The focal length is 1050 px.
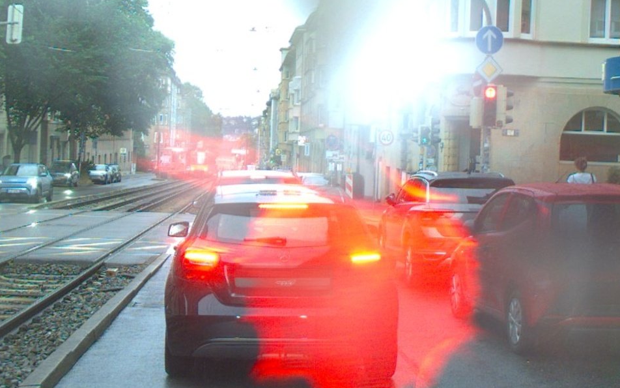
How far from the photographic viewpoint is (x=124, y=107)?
7697cm

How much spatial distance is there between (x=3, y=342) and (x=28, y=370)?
6.32 ft

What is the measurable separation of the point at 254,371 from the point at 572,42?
94.1ft

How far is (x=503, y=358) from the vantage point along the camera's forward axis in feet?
29.6

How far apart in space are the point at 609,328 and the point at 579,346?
30 cm

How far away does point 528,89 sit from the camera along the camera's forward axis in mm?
34668

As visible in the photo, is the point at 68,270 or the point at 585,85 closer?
the point at 68,270

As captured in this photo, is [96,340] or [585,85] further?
[585,85]

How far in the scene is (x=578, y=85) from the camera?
34.8m

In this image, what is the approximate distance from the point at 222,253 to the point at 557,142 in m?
28.6

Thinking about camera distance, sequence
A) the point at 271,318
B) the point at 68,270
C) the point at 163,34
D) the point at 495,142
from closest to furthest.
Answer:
the point at 271,318, the point at 68,270, the point at 495,142, the point at 163,34

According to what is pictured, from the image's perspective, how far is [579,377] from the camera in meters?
8.79

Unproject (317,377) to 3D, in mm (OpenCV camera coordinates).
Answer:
(51, 1254, 7563)

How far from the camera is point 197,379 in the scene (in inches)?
304

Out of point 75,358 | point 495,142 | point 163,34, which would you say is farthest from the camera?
point 163,34

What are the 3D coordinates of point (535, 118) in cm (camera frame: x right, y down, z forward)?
(737, -237, 3466)

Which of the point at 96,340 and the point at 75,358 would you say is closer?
the point at 75,358

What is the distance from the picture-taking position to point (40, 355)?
8534 mm

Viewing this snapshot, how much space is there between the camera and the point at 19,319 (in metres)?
10.4

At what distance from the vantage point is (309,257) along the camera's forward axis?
299 inches

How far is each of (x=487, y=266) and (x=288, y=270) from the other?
3555 mm

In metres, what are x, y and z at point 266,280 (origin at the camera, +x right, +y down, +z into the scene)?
(-0.32, 0.59, 7.56)

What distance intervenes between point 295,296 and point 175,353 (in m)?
0.94
